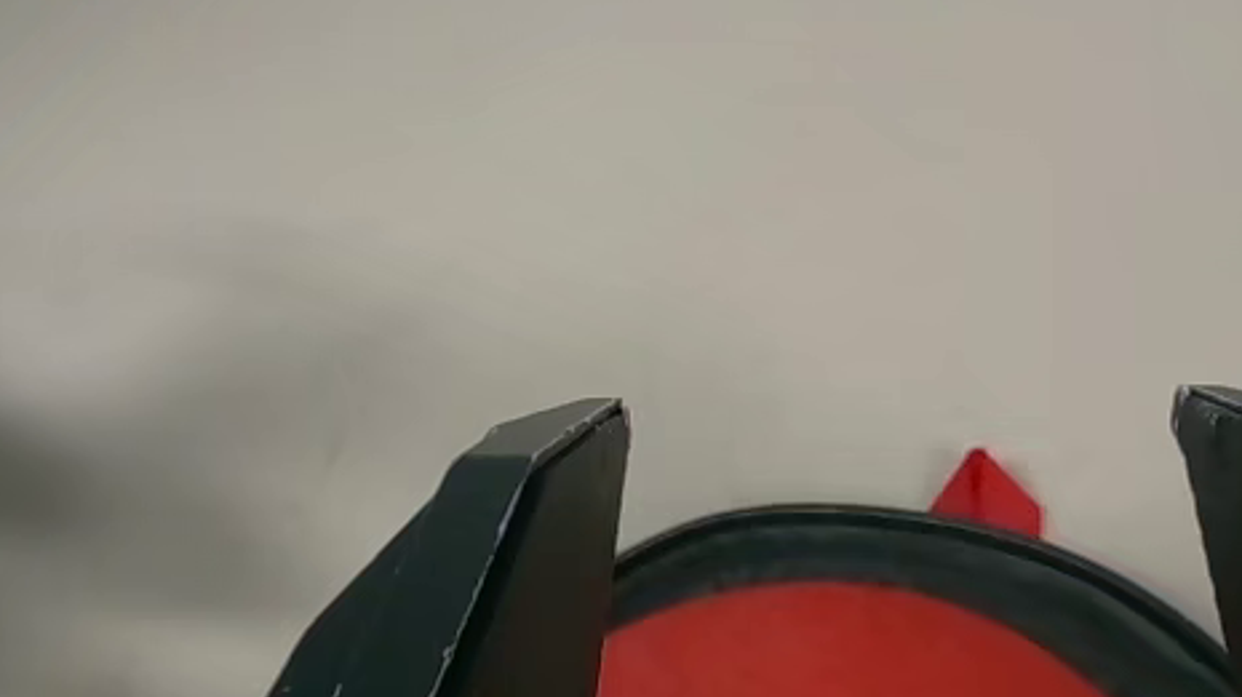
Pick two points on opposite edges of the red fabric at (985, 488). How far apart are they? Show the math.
Real size ≈ 1.7 cm
Edges: (948, 479), (1034, 500)
Size in pixels = √((1034 − 948)² + (500 − 479)²) = 89 px
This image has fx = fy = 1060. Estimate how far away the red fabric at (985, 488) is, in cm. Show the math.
Distance = focal length × real size / size in pixels = 1060 × 1.7 / 89 = 20.2 cm
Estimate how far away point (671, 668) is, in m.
0.196
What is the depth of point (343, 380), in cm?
26.5
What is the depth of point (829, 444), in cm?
22.4
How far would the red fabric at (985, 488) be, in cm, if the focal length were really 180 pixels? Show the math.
Distance = focal length × real size / size in pixels = 180 × 1.7 / 89 = 3.4 cm
